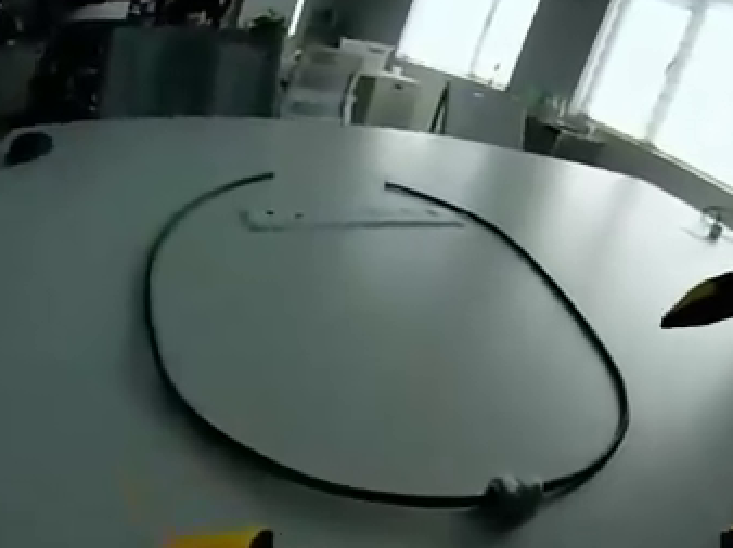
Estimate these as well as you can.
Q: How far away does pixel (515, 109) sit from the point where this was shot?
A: 1998 mm
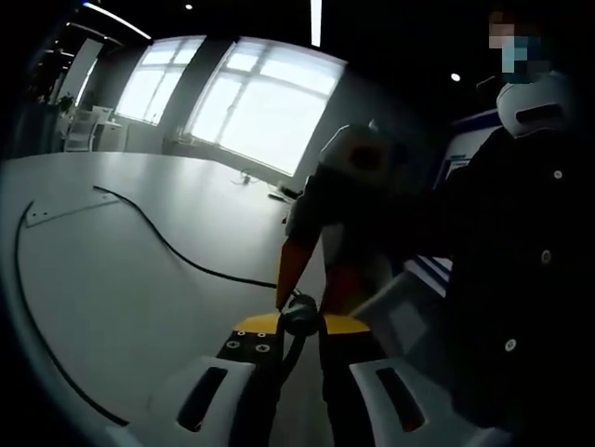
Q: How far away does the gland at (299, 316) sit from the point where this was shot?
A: 107 mm
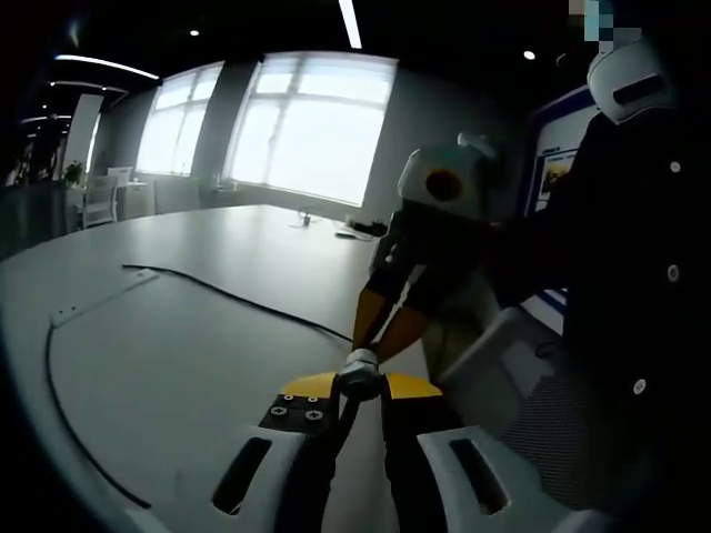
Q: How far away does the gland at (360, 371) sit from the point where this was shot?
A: 108 mm
